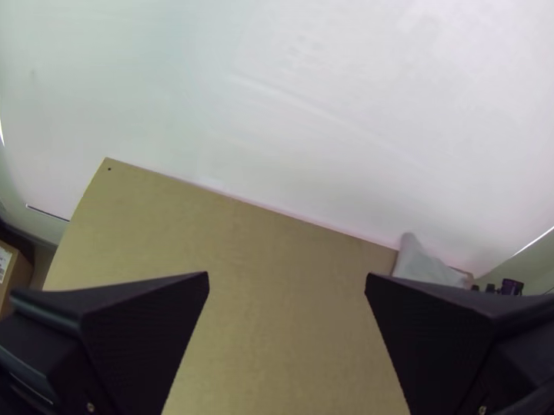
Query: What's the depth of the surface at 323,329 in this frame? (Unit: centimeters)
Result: About 46.0 centimeters.
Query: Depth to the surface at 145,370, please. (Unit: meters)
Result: About 0.057 meters.
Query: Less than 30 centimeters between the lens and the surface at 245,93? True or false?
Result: False.
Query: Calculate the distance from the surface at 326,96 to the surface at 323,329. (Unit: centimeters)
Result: About 40.9 centimeters.
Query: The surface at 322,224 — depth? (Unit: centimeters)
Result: About 61.9 centimeters.
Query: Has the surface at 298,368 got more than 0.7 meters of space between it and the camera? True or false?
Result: False.
